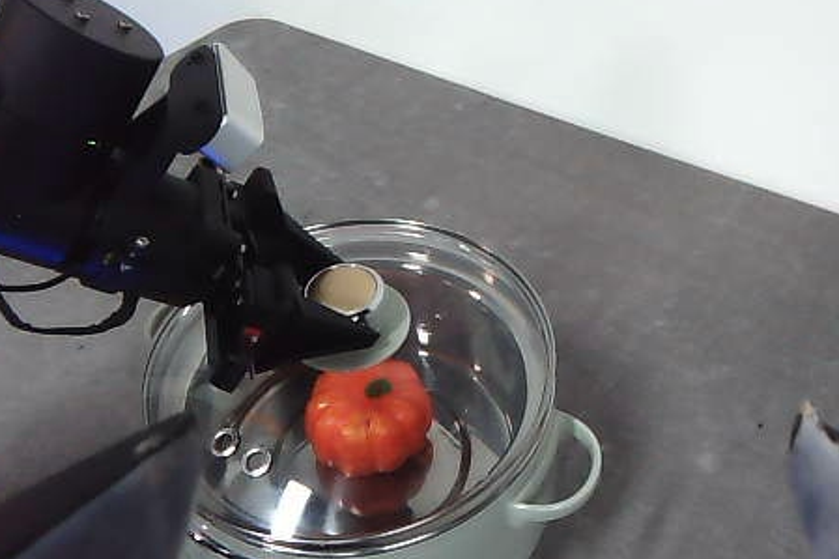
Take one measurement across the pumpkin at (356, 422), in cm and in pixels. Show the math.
True span: about 8.0 cm
Endpoints: (307, 432), (432, 407)
Span in pixels = sqrt((432 - 307)^2 + (432 - 407)^2) = 127 px
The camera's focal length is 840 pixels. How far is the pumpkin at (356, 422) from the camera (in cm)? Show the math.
Depth = focal length * true span / span in pixels = 840 * 8.0 / 127 = 52.9 cm
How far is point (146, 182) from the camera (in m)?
0.367
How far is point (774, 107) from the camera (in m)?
0.815
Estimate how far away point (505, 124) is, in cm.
94.5
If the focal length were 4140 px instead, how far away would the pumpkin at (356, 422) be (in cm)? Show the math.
Depth = focal length * true span / span in pixels = 4140 * 8.0 / 127 = 260.8 cm
